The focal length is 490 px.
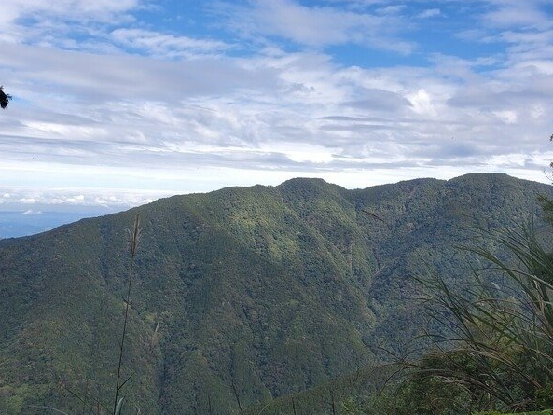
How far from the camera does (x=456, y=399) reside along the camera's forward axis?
9.88 ft

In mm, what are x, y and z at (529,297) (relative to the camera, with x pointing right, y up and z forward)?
(1071, -385, 2099)

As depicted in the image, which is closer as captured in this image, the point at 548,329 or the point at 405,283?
the point at 548,329

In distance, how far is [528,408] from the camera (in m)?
1.89

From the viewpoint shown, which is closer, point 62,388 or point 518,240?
point 62,388

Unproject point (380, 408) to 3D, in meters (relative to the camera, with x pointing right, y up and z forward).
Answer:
(2.40, -4.67, 11.36)

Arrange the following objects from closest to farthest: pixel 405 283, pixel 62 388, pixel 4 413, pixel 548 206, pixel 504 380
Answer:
pixel 62 388
pixel 504 380
pixel 405 283
pixel 548 206
pixel 4 413

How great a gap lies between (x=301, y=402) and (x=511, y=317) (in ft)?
219

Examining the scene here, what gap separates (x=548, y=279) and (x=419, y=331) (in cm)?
76

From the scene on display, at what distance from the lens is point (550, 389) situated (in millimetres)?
1728

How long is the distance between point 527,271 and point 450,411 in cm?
121

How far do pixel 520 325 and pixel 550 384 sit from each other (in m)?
0.36

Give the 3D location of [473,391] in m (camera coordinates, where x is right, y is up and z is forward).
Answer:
(0.87, -0.81, 2.17)

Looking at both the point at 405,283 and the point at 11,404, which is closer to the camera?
the point at 405,283

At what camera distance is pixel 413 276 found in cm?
223

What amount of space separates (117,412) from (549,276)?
1743 millimetres

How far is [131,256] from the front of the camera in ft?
6.66

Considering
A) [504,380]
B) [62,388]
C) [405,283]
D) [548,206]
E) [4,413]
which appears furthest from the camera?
[4,413]

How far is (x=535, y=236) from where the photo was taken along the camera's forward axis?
7.26ft

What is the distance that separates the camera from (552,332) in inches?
77.6

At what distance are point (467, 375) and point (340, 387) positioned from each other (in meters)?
51.5

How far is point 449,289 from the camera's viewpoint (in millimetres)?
2200

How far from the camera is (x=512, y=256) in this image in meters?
2.55
